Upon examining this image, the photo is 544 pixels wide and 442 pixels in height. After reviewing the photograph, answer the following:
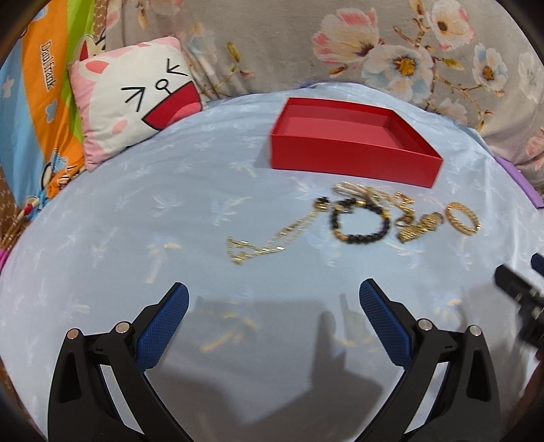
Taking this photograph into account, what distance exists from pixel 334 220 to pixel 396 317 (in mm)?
129

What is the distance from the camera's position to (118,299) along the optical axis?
0.447 feet

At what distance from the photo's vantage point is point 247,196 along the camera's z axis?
0.23 m

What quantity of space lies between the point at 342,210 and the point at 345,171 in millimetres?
76

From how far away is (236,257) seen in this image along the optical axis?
0.556ft

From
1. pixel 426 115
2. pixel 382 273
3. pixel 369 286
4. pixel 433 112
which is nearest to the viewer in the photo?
pixel 369 286

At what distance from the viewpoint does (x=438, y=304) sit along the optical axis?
12.1cm

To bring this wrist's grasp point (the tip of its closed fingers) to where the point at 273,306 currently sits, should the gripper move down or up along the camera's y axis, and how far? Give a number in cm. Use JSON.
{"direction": "down", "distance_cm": 2.5}

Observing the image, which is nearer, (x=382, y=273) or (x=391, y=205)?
(x=382, y=273)

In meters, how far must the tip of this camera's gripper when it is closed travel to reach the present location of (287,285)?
0.03

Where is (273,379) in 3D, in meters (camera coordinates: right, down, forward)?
(0.001, 0.097, 0.100)

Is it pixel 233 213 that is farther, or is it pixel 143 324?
pixel 233 213

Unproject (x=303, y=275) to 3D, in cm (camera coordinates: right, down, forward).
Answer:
(2.4, 4.2, 15.5)

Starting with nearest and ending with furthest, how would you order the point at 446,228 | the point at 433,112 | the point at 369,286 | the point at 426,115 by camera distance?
the point at 369,286 < the point at 446,228 < the point at 426,115 < the point at 433,112

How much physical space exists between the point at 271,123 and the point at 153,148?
0.824 ft

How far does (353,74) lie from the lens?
43.8cm

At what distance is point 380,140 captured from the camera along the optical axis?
1.129 ft

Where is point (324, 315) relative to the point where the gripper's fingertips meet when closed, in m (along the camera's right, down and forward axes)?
(0.036, 0.030, 0.000)

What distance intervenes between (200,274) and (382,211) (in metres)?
0.19

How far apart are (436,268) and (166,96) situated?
59.1 centimetres

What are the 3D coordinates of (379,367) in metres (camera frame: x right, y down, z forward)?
(0.070, 0.095, 0.098)

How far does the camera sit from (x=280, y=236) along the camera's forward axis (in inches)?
7.29

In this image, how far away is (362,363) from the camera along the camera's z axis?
0.10 metres

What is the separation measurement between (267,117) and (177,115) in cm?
22.9

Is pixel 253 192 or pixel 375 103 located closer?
pixel 253 192

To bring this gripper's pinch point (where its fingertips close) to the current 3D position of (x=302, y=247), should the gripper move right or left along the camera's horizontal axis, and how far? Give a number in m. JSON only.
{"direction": "right", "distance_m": 0.026}

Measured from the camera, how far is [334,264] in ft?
0.53
